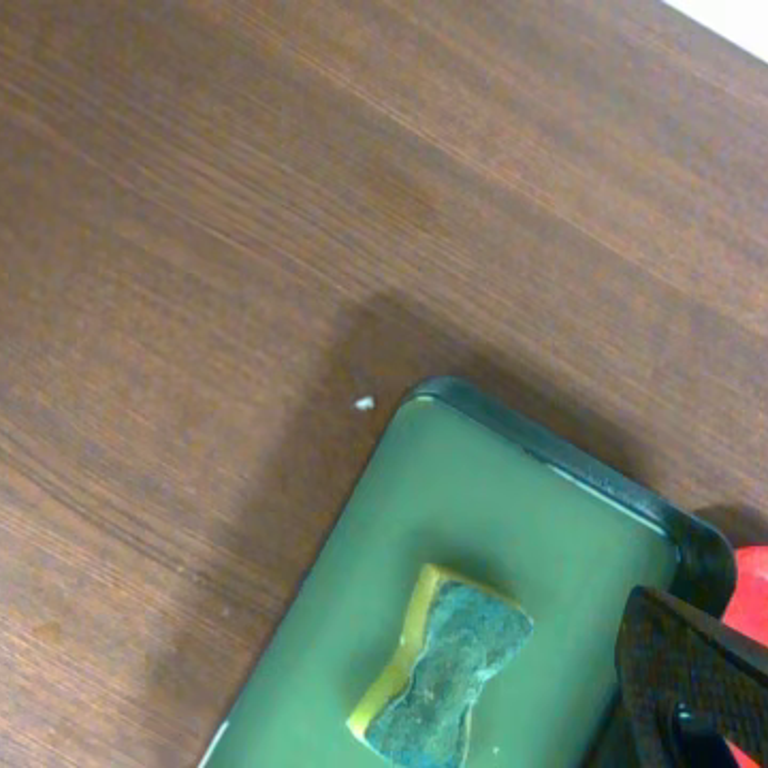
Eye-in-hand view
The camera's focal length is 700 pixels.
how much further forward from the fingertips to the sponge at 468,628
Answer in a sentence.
The fingertips would draw even with the sponge at 468,628 after a forward move of 7.2in.
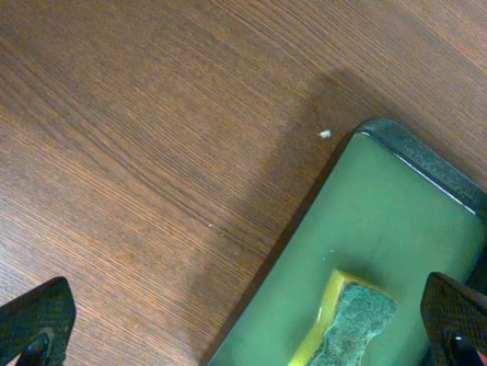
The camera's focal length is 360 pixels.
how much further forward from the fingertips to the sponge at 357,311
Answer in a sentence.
The fingertips would draw even with the sponge at 357,311 after a forward move of 5.5in.
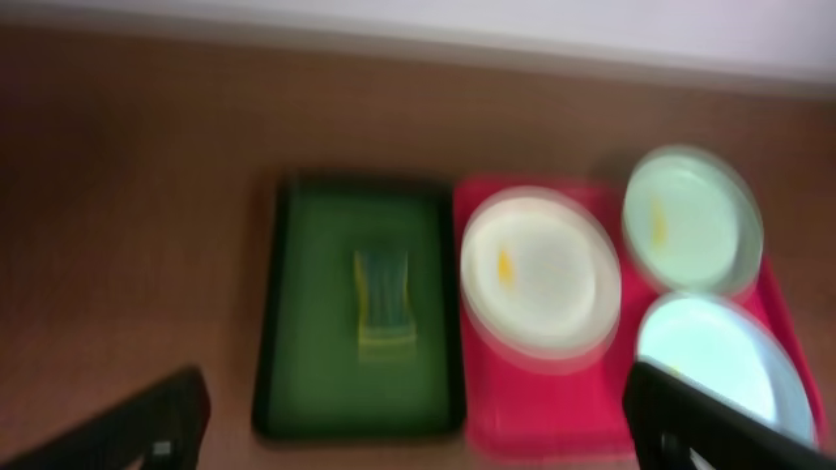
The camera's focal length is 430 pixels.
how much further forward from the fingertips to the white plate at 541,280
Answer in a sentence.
The fingertips would draw even with the white plate at 541,280 after a forward move of 13.6in.
